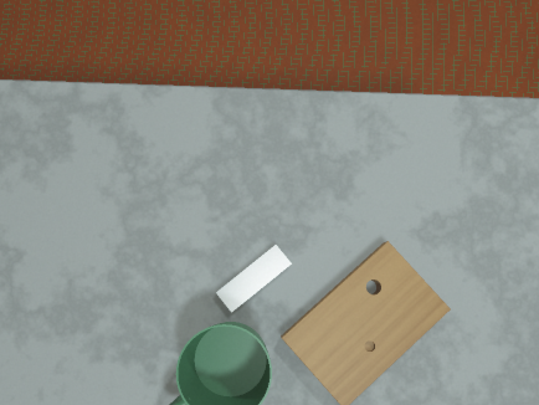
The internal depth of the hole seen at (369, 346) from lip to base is 0.2 inches.
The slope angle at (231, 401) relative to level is 87 deg.
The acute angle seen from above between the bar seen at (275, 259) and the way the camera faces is 47 deg.
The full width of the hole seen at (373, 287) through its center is 0.5 inches.
